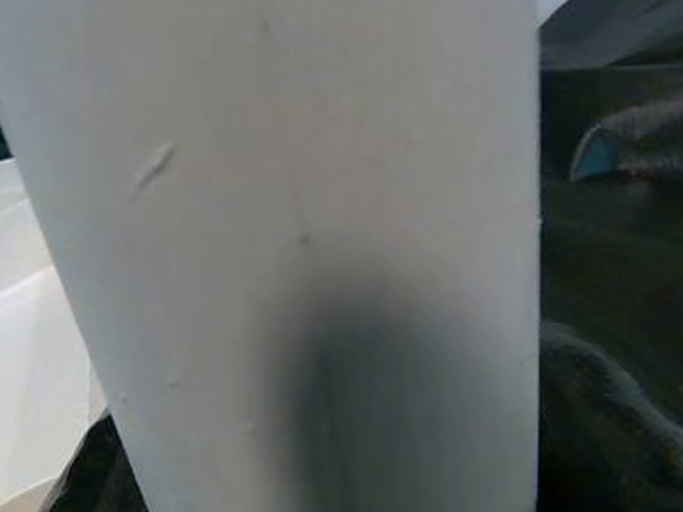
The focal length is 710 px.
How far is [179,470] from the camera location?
2.13 inches

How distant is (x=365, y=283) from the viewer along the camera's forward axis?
0.167ft

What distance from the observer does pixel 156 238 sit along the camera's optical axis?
50mm

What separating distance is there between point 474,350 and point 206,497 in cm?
2.4

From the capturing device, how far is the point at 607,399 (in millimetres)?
68

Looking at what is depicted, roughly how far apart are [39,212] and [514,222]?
3.7 cm

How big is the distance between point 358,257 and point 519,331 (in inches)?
0.62

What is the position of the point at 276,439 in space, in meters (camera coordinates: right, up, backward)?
(-0.005, -0.014, -0.052)

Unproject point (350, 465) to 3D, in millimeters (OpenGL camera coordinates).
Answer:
(1, -16, -53)

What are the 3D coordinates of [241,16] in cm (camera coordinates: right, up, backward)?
(-0.6, 1.5, -4.5)

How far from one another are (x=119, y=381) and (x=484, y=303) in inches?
1.14

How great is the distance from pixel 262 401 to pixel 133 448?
0.014m

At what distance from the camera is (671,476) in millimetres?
60

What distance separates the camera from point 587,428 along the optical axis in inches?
2.56

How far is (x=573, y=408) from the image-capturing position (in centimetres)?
6.7

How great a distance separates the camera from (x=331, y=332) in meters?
0.051

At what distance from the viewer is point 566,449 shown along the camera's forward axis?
0.211 feet
